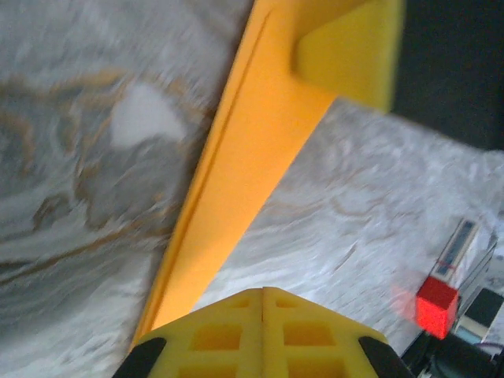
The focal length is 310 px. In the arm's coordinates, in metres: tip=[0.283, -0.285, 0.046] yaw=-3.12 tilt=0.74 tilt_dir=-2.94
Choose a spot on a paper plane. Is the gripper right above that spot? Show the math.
Paper plane: pixel (252, 157)
Where the gripper would land: (206, 265)
Gap right in the picture ≈ 0.021 m
Gap up in the picture ≈ 0.038 m
Picture right, in the arm's axes = (cos(yaw), sin(yaw)) = (cos(-3.12), sin(-3.12)) = (-1.000, -0.022)
Picture up, in the arm's axes = (-sin(yaw), cos(yaw)) = (0.022, -1.000)
Move = gap right × picture right + gap up × picture up = 0.021 × (-1.000, -0.022) + 0.038 × (0.022, -1.000) = (-0.020, -0.038) m
Goal = tip + move = (0.283, -0.285) + (-0.020, -0.038) = (0.263, -0.323) m
Length of the move = √((-0.020)² + (-0.038)²) = 0.043 m
Lined up (within 0.02 m)? 0.043 ≥ 0.02, so no
